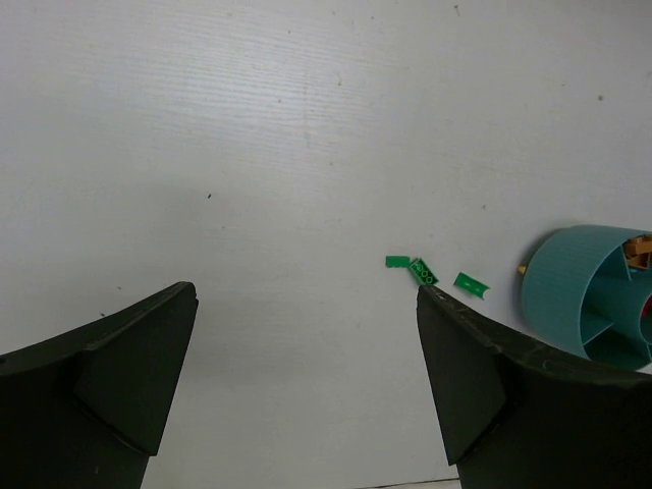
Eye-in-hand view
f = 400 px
Measured from the camera, the closer of the surface at column 282, row 362 and the surface at column 115, row 267 is the surface at column 115, row 267.
Measured from the camera, the closer of the surface at column 498, row 343 and the surface at column 315, row 62 is the surface at column 498, row 343.
Measured from the camera, the closer of the surface at column 458, row 462 and the surface at column 247, row 434 is the surface at column 458, row 462.
